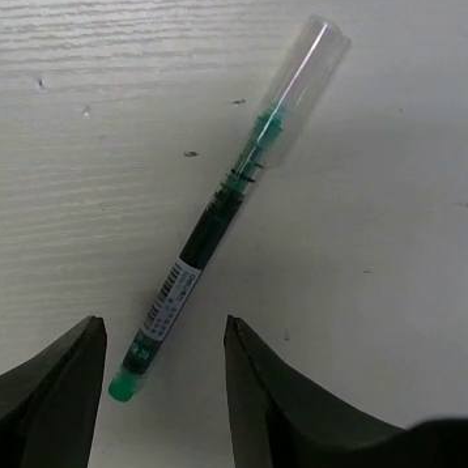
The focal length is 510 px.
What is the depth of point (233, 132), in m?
0.162
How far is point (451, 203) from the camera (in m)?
0.170
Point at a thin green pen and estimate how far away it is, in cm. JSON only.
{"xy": [218, 232], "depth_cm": 16.8}
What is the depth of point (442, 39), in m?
0.153
